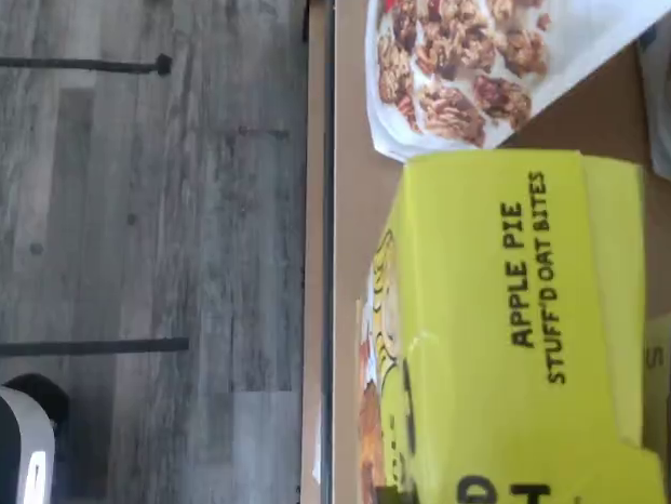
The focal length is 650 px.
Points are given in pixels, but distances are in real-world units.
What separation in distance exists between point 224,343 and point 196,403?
0.316 feet

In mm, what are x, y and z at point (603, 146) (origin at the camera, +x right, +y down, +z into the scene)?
(125, -49, 306)

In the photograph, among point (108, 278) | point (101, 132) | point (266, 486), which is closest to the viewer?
point (266, 486)

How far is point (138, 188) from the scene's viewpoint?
1046 millimetres

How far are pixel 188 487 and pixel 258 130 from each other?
56.5 cm

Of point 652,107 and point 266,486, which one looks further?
point 266,486

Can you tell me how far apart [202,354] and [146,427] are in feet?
0.423

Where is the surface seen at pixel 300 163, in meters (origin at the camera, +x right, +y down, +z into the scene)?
(-0.057, -0.145, 1.078)

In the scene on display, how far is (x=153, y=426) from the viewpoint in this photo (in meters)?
0.946

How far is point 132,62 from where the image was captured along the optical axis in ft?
3.636

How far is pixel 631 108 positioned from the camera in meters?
0.311

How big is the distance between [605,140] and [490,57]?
12.7 centimetres

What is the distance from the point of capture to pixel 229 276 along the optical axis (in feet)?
3.334

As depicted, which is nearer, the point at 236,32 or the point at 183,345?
the point at 183,345

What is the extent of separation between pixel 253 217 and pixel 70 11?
1.584 ft

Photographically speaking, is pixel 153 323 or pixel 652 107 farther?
pixel 153 323

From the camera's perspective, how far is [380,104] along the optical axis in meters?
0.275

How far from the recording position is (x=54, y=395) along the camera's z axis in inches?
33.04

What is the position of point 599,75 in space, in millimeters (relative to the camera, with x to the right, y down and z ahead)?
(127, -85, 315)

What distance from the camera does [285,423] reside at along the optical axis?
96.0 cm

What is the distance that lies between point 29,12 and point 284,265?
0.619 m

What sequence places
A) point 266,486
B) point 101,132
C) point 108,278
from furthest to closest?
point 101,132, point 108,278, point 266,486

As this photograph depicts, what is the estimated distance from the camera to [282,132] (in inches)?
42.95
